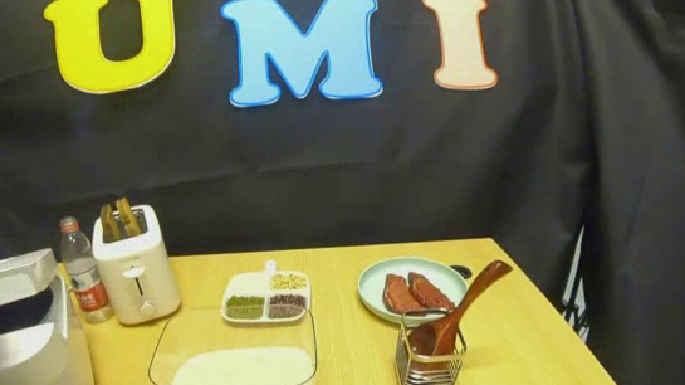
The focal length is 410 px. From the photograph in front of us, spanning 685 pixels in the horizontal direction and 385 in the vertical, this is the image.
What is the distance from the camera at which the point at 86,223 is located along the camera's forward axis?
2.662 feet

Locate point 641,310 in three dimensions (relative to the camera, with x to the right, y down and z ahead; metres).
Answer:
(0.710, 0.260, 0.712)

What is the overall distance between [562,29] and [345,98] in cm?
65.6

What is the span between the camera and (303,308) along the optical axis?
63.2cm

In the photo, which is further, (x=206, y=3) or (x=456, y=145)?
(x=456, y=145)

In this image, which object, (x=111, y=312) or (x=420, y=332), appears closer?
(x=420, y=332)

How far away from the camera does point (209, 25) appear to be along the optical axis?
78.0cm

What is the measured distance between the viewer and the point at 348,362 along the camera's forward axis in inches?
20.66

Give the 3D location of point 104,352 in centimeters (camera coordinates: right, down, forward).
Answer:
(-37.8, 27.7, 51.4)

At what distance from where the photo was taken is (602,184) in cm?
83.8

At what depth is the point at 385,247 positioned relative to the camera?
0.888 metres

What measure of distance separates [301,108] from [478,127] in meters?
0.422

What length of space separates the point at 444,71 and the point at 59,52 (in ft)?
2.864

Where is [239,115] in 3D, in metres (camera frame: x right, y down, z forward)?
(-0.220, -0.198, 0.856)

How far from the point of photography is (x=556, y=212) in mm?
937

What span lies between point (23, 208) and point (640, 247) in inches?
57.18

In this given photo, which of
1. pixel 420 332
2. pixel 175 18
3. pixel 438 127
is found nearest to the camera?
pixel 420 332

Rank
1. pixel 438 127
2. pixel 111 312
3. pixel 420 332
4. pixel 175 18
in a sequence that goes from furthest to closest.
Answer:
pixel 438 127 → pixel 175 18 → pixel 111 312 → pixel 420 332

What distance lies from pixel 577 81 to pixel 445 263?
2.154 ft

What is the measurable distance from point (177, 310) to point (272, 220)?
13.80 inches

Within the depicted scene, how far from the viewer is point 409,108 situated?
92.8 centimetres

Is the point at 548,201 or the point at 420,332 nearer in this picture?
the point at 420,332

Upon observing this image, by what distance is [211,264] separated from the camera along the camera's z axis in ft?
2.667
